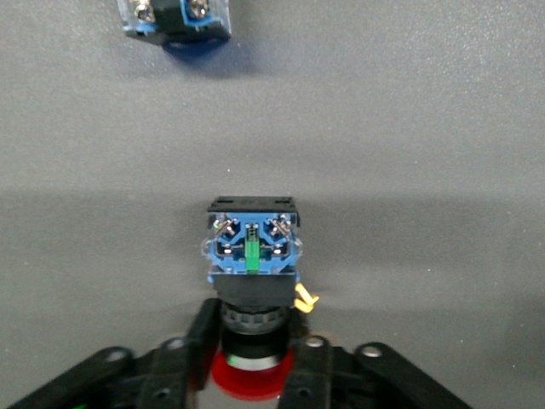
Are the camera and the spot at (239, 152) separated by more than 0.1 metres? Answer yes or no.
yes

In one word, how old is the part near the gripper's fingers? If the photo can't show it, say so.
Unknown

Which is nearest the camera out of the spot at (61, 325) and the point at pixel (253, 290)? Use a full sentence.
In the comparison between the spot at (61, 325) and the point at pixel (253, 290), the closer to the camera is the point at pixel (253, 290).

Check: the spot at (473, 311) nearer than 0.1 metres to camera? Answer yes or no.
no

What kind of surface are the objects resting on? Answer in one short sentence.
They are on a plain, smooth grey surface.

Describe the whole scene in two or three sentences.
Two black gripper fingers reach in from the bottom of the photo around a push-button switch with a red head, a black collar and a blue contact block with a green piece in the middle. A small yellow tab sticks out from its side. Part of another blue and black component is visible at the top edge, on a plain grey background.

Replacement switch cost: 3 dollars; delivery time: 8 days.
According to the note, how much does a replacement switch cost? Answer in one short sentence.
A replacement switch costs 3 dollars.

